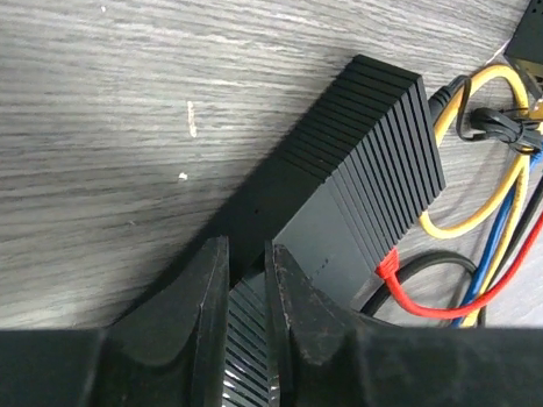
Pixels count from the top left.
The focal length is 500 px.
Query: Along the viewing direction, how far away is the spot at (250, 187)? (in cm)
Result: Roughly 16.7 centimetres.
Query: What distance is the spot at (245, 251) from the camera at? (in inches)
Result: 6.1 inches from the camera.
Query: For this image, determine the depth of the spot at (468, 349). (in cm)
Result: It's about 3.4 centimetres away.
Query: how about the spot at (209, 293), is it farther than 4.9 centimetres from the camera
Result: Yes
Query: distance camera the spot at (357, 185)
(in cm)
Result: The camera is 16.8 centimetres from the spot at (357, 185).
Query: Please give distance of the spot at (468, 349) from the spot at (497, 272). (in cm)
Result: I'd say 37.1 centimetres.
